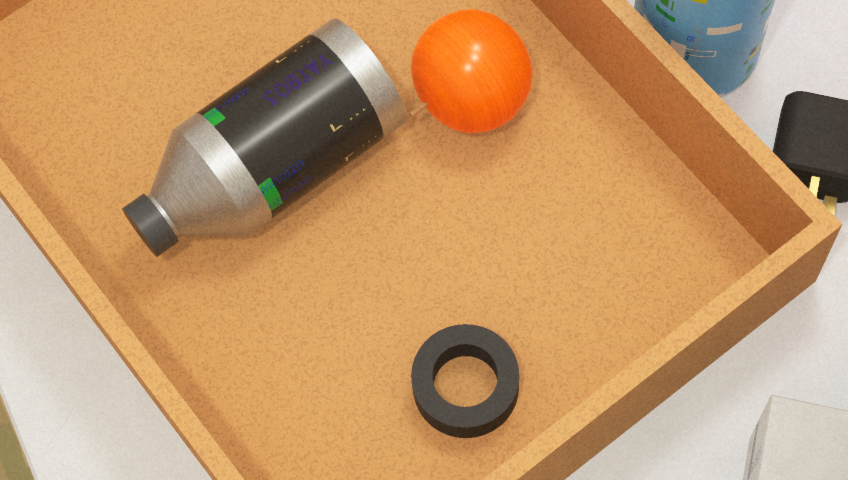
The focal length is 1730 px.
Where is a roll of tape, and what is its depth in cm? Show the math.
Location: (457, 347)
Edge pixels: (465, 324), (465, 437)
Apparent size = 437 - 324 = 113 px
Actual size ~ 5.5 cm
Distance from the camera = focal length * actual size / apparent size = 1730 * 5.5 / 113 = 84.2 cm
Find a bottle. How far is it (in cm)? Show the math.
Location: (269, 140)
Edge pixels: (137, 233), (379, 62)
Apparent size = sqrt((379 - 137)**2 + (233 - 62)**2) = 296 px
Actual size ~ 14.6 cm
Distance from the camera = focal length * actual size / apparent size = 1730 * 14.6 / 296 = 85.3 cm
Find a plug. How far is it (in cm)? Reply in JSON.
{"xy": [815, 144], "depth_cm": 86.7}
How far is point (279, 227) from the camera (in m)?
0.895
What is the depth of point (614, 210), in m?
0.890
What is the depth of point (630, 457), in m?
0.844
